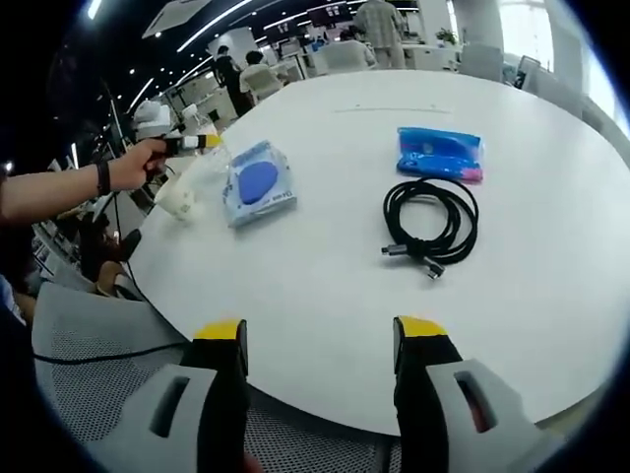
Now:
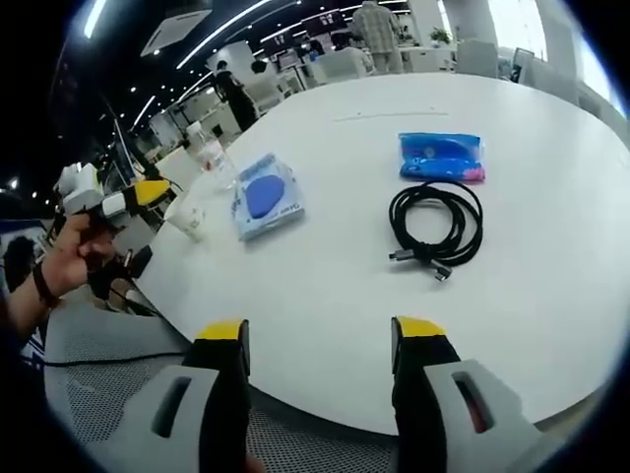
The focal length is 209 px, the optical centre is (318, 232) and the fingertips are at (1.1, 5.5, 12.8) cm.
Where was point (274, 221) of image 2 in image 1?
[265, 208]
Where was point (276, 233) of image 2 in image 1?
[267, 220]
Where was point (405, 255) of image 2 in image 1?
[397, 250]
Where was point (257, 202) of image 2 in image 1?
[249, 188]
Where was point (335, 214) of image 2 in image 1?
[328, 204]
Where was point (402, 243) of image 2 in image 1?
[395, 238]
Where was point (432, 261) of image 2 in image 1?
[425, 258]
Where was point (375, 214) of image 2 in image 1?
[369, 207]
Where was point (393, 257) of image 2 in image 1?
[385, 251]
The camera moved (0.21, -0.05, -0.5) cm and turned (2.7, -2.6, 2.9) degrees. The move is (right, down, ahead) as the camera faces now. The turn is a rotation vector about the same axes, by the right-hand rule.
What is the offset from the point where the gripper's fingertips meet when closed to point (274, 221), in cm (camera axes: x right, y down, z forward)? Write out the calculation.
In image 1: (265, 208)
Lens distortion: small
Without the rotation = (265, 208) rotated by (-2.7, 2.6, -2.9) degrees = (274, 221)
Disparity in x = 274 - 274 = 0 px, too small to triangulate
Estimated depth ≈ 28.7 cm
Right of the camera ≈ -6.3 cm
Down from the camera ≈ -1.6 cm
From the fingertips = (right, down, depth) - fingertips = (-6.3, -1.6, 28.7) - (1.1, 5.5, 12.8) = (-7.4, -7.1, 15.9) cm
Between the fingers? no
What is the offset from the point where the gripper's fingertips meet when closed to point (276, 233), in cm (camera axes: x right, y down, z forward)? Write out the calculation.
In image 1: (267, 220)
Lens distortion: small
Without the rotation = (267, 220) rotated by (-2.7, 2.6, -2.9) degrees = (277, 232)
Disparity in x = 277 - 276 = 1 px, too small to triangulate
Estimated depth ≈ 29.0 cm
Right of the camera ≈ -6.0 cm
Down from the camera ≈ 0.1 cm
From the fingertips = (right, down, depth) - fingertips = (-6.0, 0.1, 29.0) - (1.1, 5.5, 12.8) = (-7.1, -5.4, 16.2) cm
Between the fingers? no
